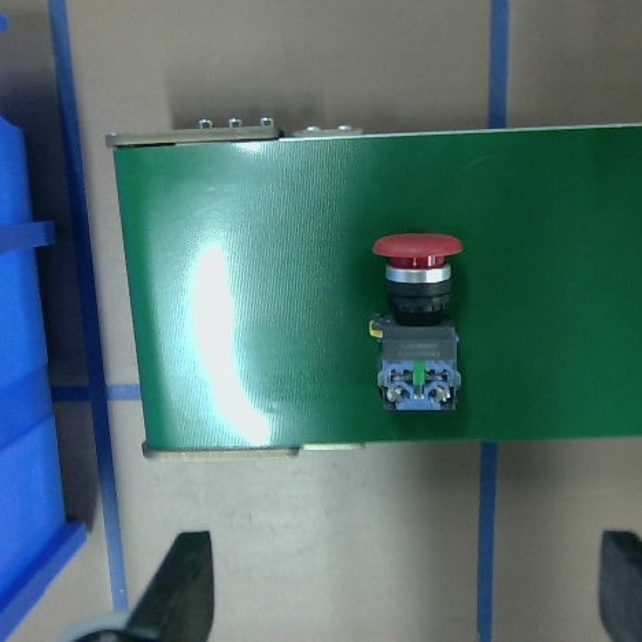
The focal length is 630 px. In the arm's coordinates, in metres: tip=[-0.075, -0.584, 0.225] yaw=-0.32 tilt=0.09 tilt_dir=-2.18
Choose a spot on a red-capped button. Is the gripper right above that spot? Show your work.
Red-capped button: at (409, 250)
Where the gripper would land: (397, 386)
Error right in the picture ≈ 0.006 m
Error up in the picture ≈ 0.062 m
Picture right, in the arm's axes = (cos(yaw), sin(yaw)) = (cos(-0.32), sin(-0.32)) = (0.949, -0.315)
Picture up, in the arm's axes = (-sin(yaw), cos(yaw)) = (0.315, 0.949)
Move = error right * picture right + error up * picture up = 0.006 * (0.949, -0.315) + 0.062 * (0.315, 0.949) = (0.025, 0.057) m
New position = tip + move = (-0.075, -0.584) + (0.025, 0.057) = (-0.050, -0.527) m
Length of the move = sqrt(0.025^2 + 0.057^2) = 0.062 m
Lined up (within 0.02 m)? 0.062 >= 0.02, so no
